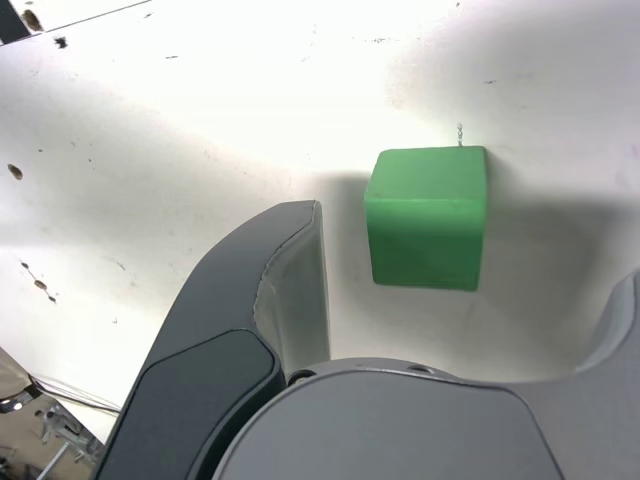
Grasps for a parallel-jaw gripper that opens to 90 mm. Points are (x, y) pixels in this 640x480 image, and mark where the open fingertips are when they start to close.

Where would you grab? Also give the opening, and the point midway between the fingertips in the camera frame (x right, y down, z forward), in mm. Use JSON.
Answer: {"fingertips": [[353, 201], [515, 203]], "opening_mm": 58, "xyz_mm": [42, -14, 145]}

